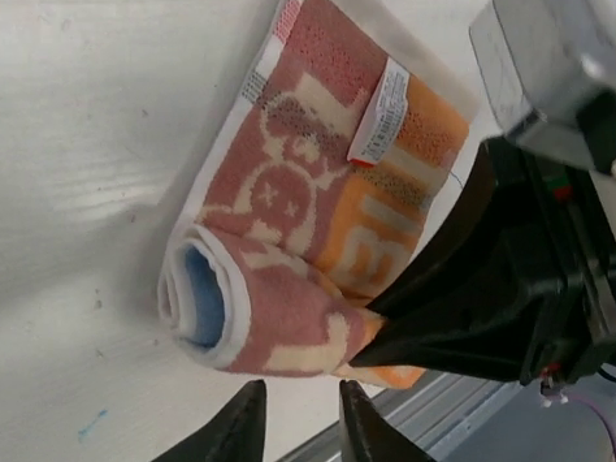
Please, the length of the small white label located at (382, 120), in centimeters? It's 5.0 centimeters long.
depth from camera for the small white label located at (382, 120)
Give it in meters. Maybe 0.241 meters.
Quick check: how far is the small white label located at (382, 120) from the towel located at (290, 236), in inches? I get 2.8 inches.
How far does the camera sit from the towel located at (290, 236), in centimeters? The towel located at (290, 236) sits about 23.2 centimeters away.
